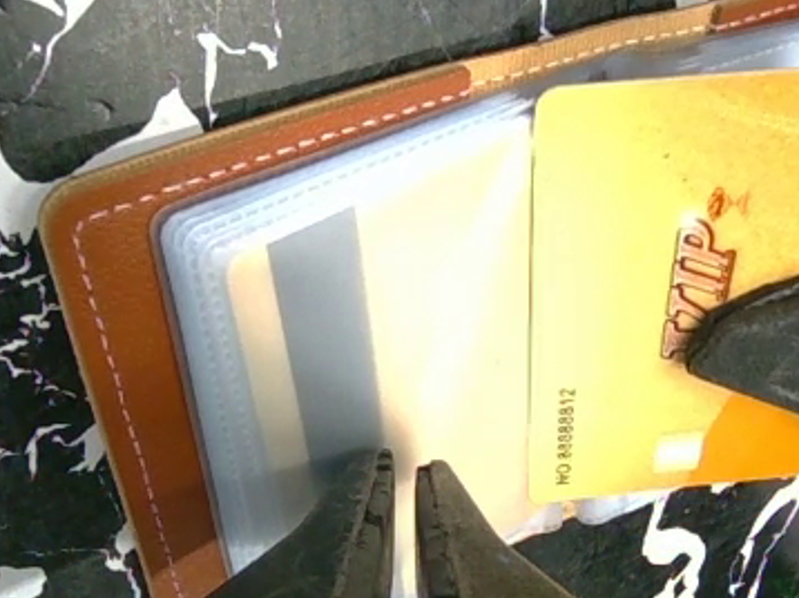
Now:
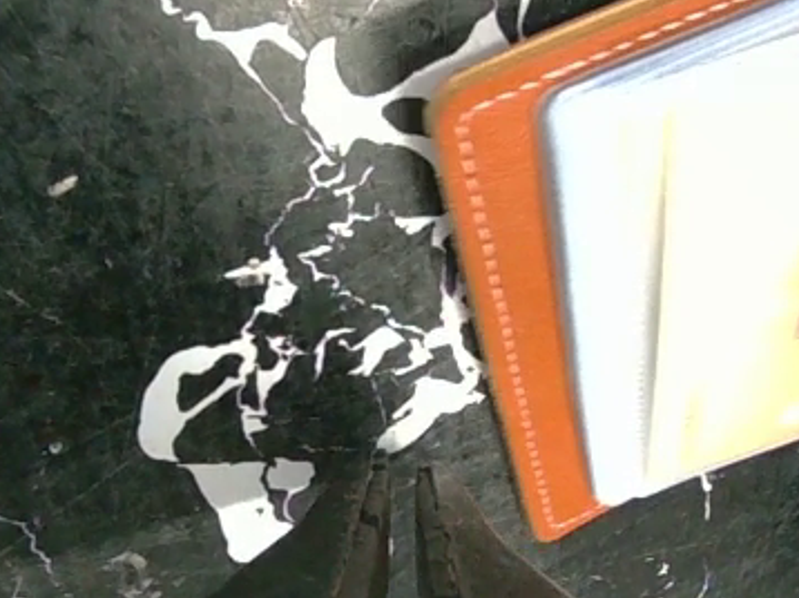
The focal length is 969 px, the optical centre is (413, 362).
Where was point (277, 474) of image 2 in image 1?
[2, 584]
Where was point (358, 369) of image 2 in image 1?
[80, 465]
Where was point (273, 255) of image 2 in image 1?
out of view
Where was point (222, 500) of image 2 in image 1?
out of view
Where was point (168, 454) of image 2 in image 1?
out of view
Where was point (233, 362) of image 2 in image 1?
out of view
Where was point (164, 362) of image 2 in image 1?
out of view
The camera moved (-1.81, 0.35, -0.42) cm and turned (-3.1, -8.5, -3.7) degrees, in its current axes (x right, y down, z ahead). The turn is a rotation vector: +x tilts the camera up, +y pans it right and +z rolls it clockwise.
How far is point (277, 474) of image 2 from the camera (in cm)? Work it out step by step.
In image 1: (2, 584)
Lens distortion: small
With the camera's turn undone = (2, 584) rotated by (3.1, 8.5, 3.7) degrees = (155, 499)
Parallax in x = 155 - 277 = -122 px
Pixels from centre = 155 - 413 = -258 px
Depth = (focal length * move right - pixels from centre * move ahead) / parallax = (969 * (-1.81) - (-258) * (-0.42)) / (-122) = (-1753.89 - 108.36) / (-122) = -1862.25 / (-122) = 15.3 cm
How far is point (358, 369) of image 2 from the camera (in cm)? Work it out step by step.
In image 1: (80, 465)
Lens distortion: small
With the camera's turn undone = (80, 465) rotated by (3.1, 8.5, 3.7) degrees = (231, 393)
Parallax in x = 231 - 358 = -127 px
Pixels from centre = 231 - 413 = -182 px
Depth = (focal length * move right - pixels from centre * move ahead) / parallax = (969 * (-1.81) - (-182) * (-0.42)) / (-127) = (-1753.89 - 76.44) / (-127) = -1830.33 / (-127) = 14.4 cm
